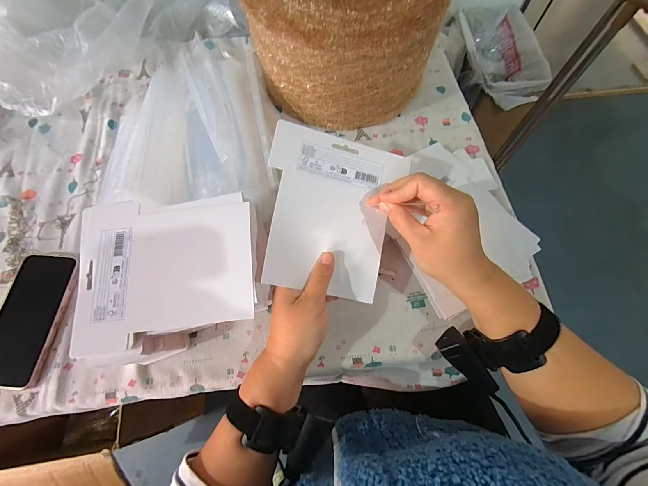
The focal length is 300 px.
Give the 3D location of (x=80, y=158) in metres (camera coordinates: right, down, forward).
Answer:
(-0.376, -0.130, 0.458)

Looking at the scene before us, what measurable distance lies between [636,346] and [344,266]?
5.234 feet

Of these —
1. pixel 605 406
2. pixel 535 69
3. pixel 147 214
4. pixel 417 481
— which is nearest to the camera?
pixel 417 481

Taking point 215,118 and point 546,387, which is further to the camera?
point 215,118

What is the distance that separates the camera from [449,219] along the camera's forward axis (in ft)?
0.877

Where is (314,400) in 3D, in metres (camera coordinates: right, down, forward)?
(-0.015, 0.261, 0.493)

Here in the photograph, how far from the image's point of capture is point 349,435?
32.0 centimetres

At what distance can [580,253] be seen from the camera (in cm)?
129.3

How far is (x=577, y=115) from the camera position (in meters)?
1.406

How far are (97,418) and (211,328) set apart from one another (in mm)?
741

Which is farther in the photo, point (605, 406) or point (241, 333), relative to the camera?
point (241, 333)

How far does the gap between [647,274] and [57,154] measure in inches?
75.03

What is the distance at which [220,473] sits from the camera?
0.854 feet

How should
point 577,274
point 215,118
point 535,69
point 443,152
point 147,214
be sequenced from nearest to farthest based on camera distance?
1. point 147,214
2. point 215,118
3. point 443,152
4. point 535,69
5. point 577,274

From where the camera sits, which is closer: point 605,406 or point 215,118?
point 605,406

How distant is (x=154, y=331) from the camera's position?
11.84 inches

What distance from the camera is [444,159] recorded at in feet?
1.433

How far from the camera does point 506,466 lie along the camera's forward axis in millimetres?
204

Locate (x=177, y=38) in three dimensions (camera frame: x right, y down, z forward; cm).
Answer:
(-27.3, -38.0, 55.3)

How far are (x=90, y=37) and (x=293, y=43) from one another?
34.3 cm

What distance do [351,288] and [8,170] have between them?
0.550 m

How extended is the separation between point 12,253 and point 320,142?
428 millimetres

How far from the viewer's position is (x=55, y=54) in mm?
468
